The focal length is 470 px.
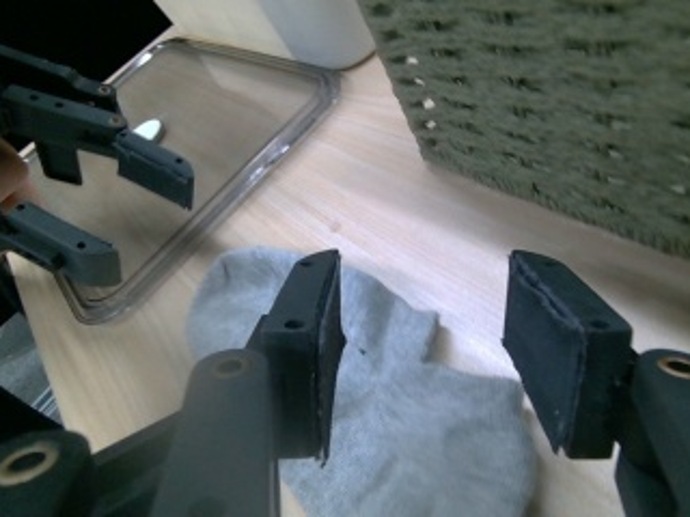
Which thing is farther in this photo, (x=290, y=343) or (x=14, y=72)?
(x=14, y=72)

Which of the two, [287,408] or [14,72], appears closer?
[287,408]

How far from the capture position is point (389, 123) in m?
0.249

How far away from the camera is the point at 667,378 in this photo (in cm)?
6.2

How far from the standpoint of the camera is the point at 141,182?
225 mm

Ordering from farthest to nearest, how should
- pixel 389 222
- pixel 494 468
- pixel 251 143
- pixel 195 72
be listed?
pixel 195 72
pixel 251 143
pixel 389 222
pixel 494 468

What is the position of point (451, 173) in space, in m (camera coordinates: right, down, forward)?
(0.048, -0.038, 0.207)

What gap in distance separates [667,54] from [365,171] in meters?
0.150

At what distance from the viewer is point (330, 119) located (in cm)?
27.4

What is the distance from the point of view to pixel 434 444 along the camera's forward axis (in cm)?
14.2

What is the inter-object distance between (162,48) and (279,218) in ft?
1.098

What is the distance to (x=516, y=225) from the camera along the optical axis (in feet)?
0.578

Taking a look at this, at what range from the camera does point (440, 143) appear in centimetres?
19.5

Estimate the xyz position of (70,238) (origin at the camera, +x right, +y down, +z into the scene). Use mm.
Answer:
(-100, -8, 179)

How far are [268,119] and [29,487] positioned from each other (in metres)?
0.276

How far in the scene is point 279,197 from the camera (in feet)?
0.835

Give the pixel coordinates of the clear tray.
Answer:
(251,179)

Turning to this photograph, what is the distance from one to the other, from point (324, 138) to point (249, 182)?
0.162 feet

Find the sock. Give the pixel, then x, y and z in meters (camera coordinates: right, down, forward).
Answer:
[402, 414], at (0.019, 0.051, 0.153)
